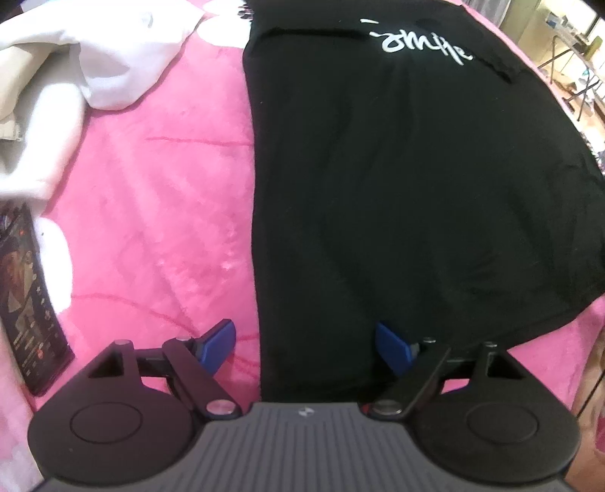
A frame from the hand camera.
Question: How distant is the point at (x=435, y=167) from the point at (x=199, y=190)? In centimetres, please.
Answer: 19.3 centimetres

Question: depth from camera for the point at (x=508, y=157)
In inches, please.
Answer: 8.8 inches

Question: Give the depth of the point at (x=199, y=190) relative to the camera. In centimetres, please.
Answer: 20.1 centimetres

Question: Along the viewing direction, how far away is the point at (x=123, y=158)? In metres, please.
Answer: 0.206 metres

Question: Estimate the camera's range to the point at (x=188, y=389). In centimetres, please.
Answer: 6.7 centimetres

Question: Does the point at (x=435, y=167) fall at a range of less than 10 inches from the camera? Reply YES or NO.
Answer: YES

